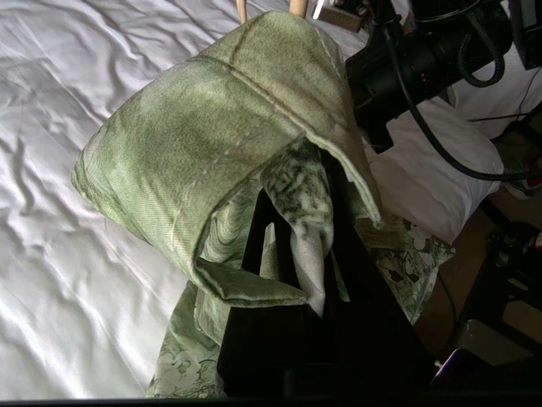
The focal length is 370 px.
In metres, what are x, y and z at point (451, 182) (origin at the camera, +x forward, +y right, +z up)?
(0.665, 0.327, 0.038)

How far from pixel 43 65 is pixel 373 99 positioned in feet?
1.610

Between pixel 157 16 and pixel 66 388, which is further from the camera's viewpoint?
pixel 157 16

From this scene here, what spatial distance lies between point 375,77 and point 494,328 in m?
0.436

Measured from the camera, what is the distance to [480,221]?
1.444 metres

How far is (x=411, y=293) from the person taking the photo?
558 mm

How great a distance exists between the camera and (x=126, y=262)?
44.7cm

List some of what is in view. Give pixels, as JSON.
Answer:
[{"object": "shirt", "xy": [205, 130]}]

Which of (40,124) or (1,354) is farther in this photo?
(40,124)

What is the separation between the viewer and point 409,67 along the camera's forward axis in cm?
30.1

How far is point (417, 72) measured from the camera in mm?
301

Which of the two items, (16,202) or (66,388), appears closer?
(66,388)

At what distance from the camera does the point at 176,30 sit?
62.3 cm

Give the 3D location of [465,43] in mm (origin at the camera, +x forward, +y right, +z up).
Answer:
(281, 148, 122)

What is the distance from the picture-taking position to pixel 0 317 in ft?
1.255

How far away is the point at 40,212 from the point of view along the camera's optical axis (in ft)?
1.456

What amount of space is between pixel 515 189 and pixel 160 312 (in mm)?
1528

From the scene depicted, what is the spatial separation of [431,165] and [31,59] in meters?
0.674
